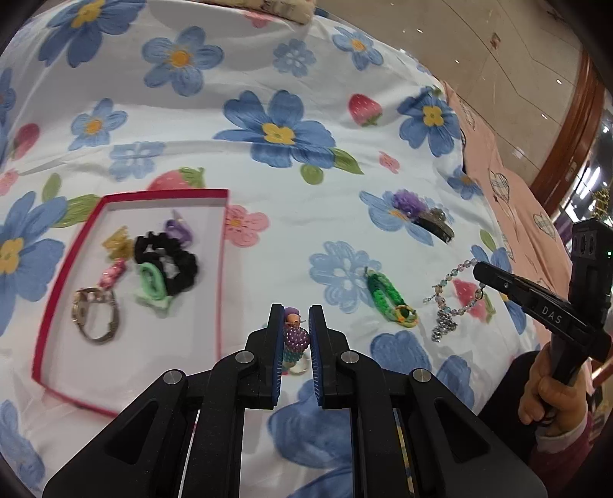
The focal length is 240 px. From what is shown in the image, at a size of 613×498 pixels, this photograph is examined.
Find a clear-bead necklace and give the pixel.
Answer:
(455,290)

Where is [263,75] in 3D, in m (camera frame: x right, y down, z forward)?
(-0.076, -0.415, 0.440)

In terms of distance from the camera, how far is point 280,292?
256mm

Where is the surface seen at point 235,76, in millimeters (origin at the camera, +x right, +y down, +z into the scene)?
(-136, -395, 412)

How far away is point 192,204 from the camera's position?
1.035 feet

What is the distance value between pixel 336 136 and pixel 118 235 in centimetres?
53.2

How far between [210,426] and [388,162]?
2.214ft

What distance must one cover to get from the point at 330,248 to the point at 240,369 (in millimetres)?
260

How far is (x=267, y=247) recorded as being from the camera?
29.6 centimetres

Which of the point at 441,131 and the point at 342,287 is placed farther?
the point at 441,131

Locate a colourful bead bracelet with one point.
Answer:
(295, 338)

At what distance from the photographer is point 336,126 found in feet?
1.87

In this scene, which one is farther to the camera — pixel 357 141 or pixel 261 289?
pixel 357 141

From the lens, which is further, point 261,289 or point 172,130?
point 172,130

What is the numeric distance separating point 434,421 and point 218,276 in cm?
23.0

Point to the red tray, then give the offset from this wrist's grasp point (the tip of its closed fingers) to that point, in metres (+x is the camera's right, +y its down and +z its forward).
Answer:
[222, 268], offset (-0.081, -0.017, 0.122)

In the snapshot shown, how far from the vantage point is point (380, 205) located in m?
0.44

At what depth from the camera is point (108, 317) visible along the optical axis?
0.607 ft

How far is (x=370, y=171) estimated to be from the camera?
0.54 metres

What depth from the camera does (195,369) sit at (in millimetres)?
179
